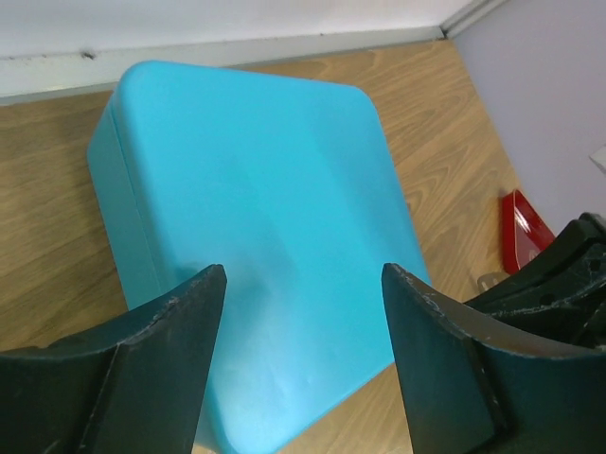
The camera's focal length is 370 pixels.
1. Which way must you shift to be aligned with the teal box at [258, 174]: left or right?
I'd say left.
